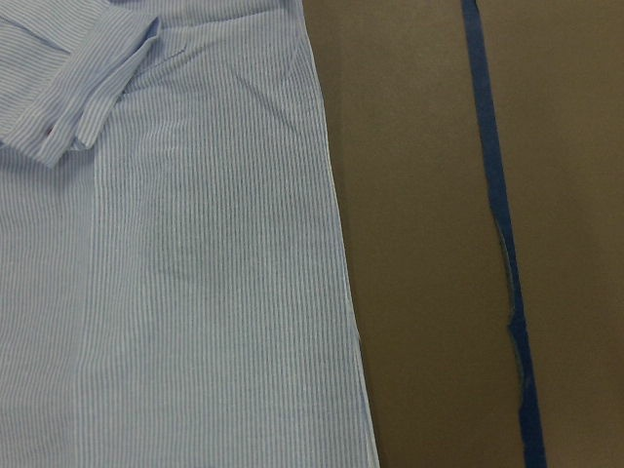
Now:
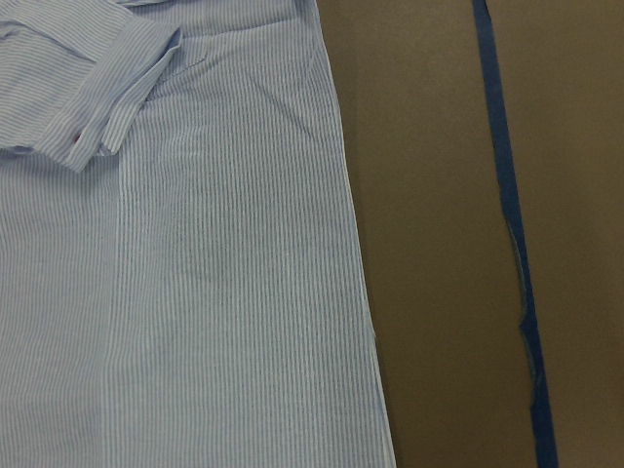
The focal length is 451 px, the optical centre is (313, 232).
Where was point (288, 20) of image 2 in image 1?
[270, 11]
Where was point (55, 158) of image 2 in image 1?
[26, 152]
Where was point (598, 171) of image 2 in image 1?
[588, 167]
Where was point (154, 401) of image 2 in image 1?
[129, 406]
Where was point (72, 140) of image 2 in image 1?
[44, 134]
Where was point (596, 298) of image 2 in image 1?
[585, 298]
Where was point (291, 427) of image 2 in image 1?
[271, 432]
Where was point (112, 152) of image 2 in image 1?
[87, 146]
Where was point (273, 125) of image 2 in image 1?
[255, 119]
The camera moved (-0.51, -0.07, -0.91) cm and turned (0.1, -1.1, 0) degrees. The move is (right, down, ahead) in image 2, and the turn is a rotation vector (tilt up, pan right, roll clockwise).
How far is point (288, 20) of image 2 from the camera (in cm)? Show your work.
Match in image 1: (270, 11)
Lens distortion: small
With the camera's turn undone = (270, 11) rotated by (-0.1, 1.1, 0) degrees = (279, 12)
Shift in x = 279 - 288 = -9 px, too small to triangulate
Depth by eye ≈ 29.6 cm
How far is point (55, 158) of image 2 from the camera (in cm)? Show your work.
Match in image 1: (26, 152)
Lens distortion: small
With the camera's turn undone = (26, 152) rotated by (-0.1, 1.1, 0) degrees = (38, 154)
Shift in x = 38 - 55 = -17 px
Pixels from centre = 38 - 313 = -275 px
Depth = (focal length * move right - pixels from centre * move ahead) / shift = (451 * (-0.51) - (-275) * (-0.91)) / (-17) = (-230.01 - 250.25) / (-17) = -480.26 / (-17) = 28.3 cm
